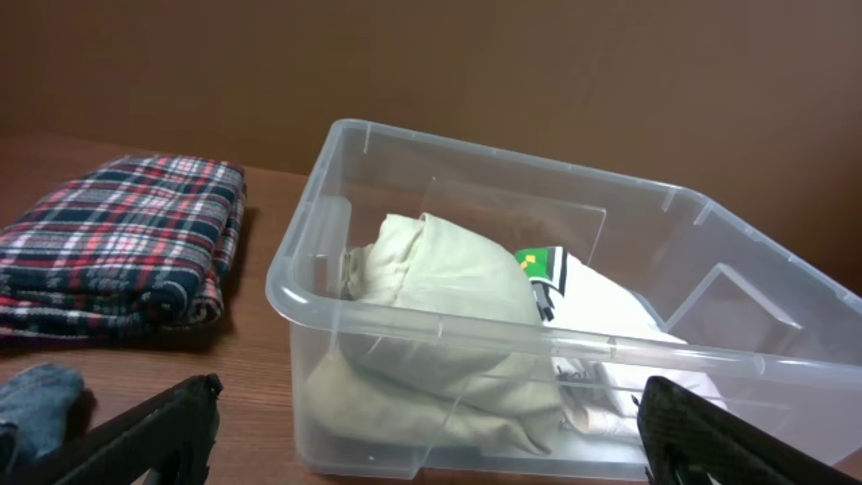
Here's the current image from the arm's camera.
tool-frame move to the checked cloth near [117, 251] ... 21.4 cm left / 6.3 cm down / 19.1 cm forward
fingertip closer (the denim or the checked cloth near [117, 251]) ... denim
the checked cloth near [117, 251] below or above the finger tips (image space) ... above
